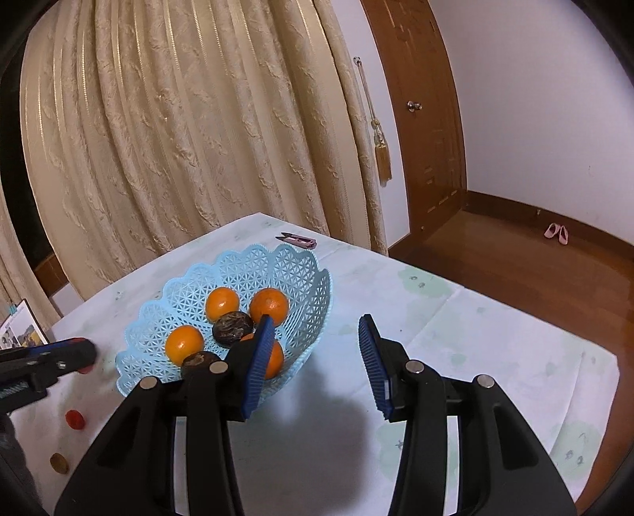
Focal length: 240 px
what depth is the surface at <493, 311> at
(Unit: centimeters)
approximately 17.2 centimeters
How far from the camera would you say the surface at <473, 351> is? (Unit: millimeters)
approximately 150 millimeters
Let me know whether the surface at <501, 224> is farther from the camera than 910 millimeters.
yes
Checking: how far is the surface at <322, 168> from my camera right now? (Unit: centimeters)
approximately 85.5 centimeters
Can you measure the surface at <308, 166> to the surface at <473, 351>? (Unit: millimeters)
approximately 775 millimeters
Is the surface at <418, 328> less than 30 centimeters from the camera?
yes
